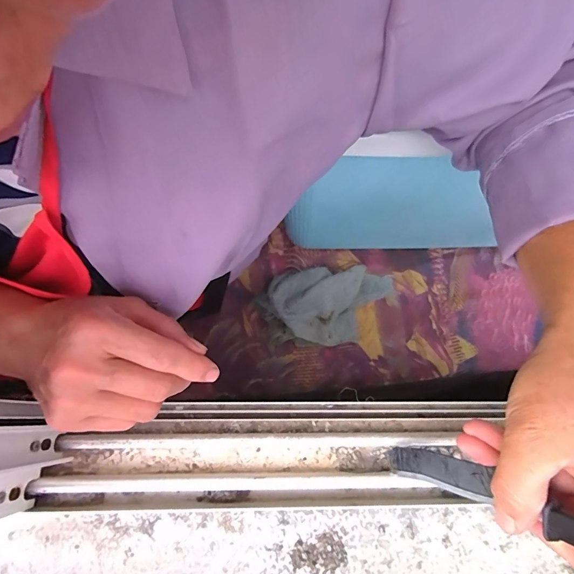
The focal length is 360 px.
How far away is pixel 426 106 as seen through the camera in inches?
9.04

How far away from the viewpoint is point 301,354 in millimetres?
603

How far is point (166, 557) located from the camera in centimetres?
27.4

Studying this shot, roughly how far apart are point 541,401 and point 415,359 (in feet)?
1.484

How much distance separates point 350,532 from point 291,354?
13.03 inches

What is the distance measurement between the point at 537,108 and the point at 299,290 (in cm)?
41.0

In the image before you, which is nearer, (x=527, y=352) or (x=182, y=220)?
(x=182, y=220)

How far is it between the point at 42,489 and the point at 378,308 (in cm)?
51.2

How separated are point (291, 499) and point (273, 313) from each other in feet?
1.099

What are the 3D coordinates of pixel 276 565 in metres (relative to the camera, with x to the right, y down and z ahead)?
(-0.008, 0.216, 0.274)

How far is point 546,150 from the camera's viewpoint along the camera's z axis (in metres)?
0.217

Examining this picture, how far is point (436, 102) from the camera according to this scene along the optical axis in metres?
0.227

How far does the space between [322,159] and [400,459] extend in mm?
219

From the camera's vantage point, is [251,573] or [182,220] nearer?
[182,220]

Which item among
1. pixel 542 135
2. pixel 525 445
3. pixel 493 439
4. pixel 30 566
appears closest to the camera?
pixel 525 445

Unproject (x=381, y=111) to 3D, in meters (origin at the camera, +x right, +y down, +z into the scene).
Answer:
(0.059, -0.108, 0.227)

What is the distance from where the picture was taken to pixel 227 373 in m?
0.584

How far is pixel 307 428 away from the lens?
0.301m

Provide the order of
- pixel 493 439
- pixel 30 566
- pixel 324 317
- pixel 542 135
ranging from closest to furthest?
1. pixel 493 439
2. pixel 542 135
3. pixel 30 566
4. pixel 324 317

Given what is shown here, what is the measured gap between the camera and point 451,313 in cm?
63.2

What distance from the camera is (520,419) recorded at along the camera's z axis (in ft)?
0.557

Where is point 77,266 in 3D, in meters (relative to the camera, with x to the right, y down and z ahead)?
(-0.138, -0.013, 0.246)
